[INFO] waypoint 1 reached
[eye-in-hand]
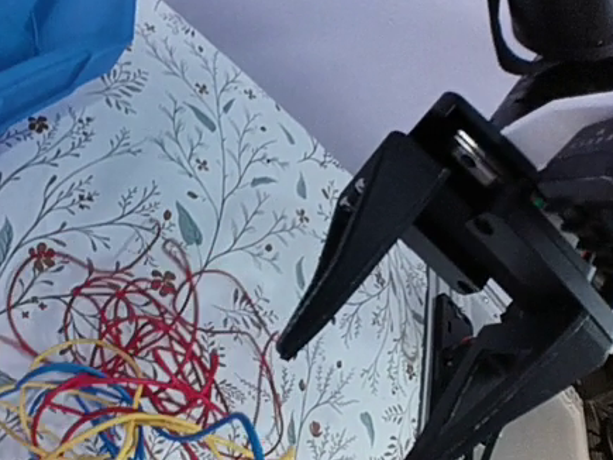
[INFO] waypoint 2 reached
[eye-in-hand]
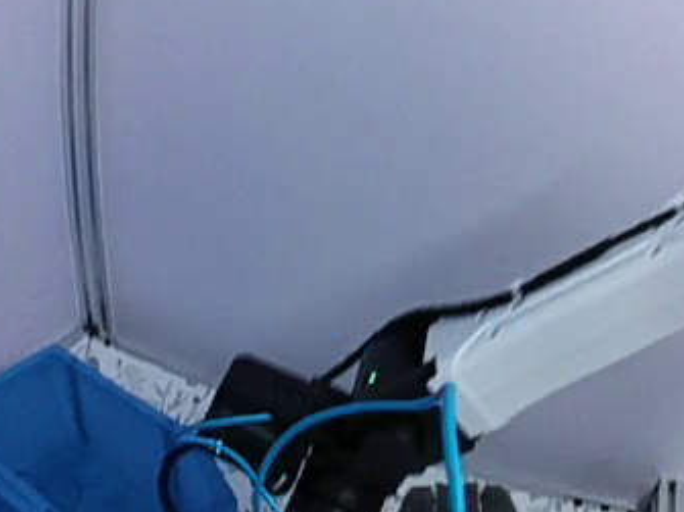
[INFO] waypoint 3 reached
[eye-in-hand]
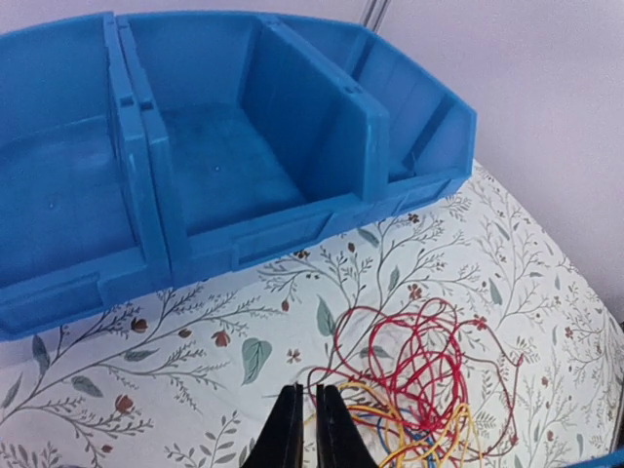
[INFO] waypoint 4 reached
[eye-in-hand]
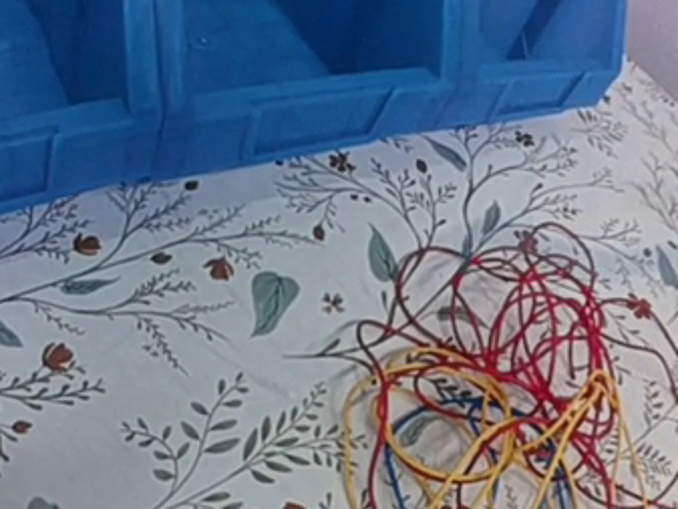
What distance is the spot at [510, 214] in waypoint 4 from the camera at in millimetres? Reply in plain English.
The spot at [510, 214] in waypoint 4 has a depth from the camera of 364 mm.
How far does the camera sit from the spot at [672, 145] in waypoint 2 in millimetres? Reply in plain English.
The spot at [672, 145] in waypoint 2 lies at roughly 543 mm from the camera.
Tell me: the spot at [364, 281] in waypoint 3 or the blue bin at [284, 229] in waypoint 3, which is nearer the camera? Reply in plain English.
Of the spot at [364, 281] in waypoint 3 and the blue bin at [284, 229] in waypoint 3, the camera is closer to the blue bin at [284, 229] in waypoint 3.
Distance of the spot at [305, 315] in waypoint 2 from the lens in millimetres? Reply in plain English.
In camera coordinates, the spot at [305, 315] in waypoint 2 has a depth of 778 mm.
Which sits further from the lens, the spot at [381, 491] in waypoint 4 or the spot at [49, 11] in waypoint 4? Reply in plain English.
Of the spot at [49, 11] in waypoint 4 and the spot at [381, 491] in waypoint 4, the more remote from the camera is the spot at [49, 11] in waypoint 4.
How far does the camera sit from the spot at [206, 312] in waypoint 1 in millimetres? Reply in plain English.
Measured from the camera, the spot at [206, 312] in waypoint 1 is 290 mm away.
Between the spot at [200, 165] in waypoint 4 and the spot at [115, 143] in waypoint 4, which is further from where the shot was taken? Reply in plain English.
When the spot at [115, 143] in waypoint 4 and the spot at [200, 165] in waypoint 4 are compared by camera distance, the farther is the spot at [200, 165] in waypoint 4.
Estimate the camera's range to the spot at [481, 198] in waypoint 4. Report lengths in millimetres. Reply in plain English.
The distance between the lens and the spot at [481, 198] in waypoint 4 is 365 mm.
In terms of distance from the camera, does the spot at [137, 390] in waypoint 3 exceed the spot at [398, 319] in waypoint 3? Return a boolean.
false
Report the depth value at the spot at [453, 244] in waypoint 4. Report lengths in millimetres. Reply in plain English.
The range from the camera to the spot at [453, 244] in waypoint 4 is 335 mm.
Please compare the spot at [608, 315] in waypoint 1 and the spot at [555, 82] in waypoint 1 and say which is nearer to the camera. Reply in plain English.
From the camera's viewpoint, the closer of the spot at [608, 315] in waypoint 1 and the spot at [555, 82] in waypoint 1 is the spot at [608, 315] in waypoint 1.
